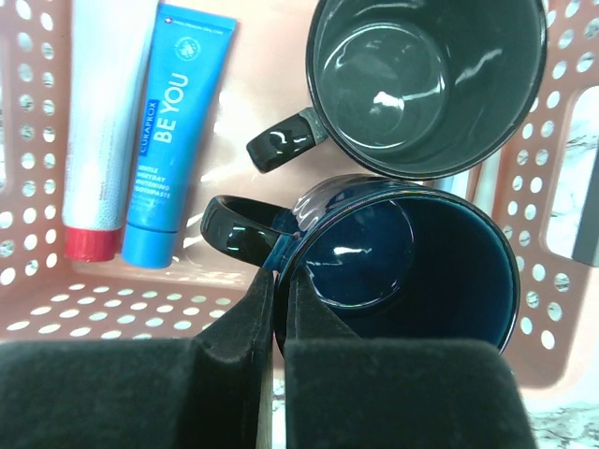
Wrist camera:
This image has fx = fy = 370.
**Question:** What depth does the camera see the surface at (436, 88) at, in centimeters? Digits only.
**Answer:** 21

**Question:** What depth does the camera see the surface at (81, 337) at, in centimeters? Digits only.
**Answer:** 17

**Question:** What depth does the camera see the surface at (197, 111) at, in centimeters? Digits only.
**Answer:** 21

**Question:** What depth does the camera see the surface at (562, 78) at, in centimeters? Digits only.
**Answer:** 18

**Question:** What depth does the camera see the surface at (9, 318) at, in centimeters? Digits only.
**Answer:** 18

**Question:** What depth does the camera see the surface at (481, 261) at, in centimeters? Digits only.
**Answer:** 14

